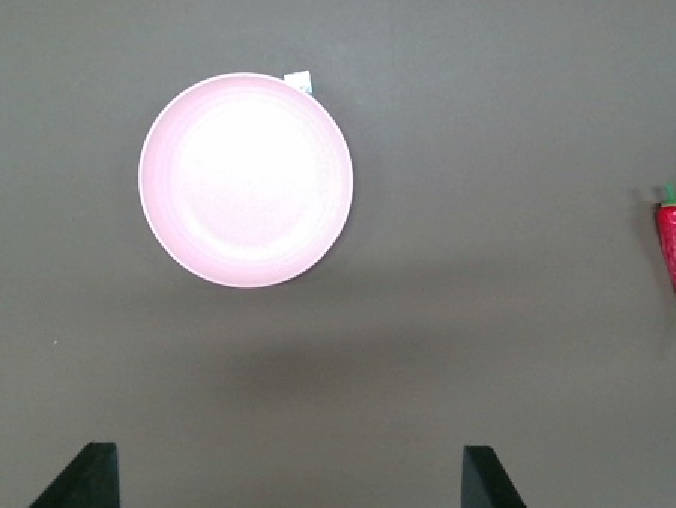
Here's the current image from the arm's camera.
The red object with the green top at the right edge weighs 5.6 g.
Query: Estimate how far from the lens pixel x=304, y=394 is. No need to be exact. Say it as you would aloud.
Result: Twenty-three inches.
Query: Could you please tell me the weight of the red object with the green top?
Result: It weighs 5.6 g.
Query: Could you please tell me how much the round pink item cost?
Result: I'm sorry, but the photo can't show how much it cost.
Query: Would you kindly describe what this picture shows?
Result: A pink plate lies on a plain grey surface, with a red object with a green top partly visible at the right edge and two dark gripper fingers at the bottom.
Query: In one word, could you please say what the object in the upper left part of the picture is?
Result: Plate
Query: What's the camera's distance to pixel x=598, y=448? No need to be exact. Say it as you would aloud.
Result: Twenty-four inches.
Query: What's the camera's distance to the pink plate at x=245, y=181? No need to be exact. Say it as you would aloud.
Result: Twenty-two inches.
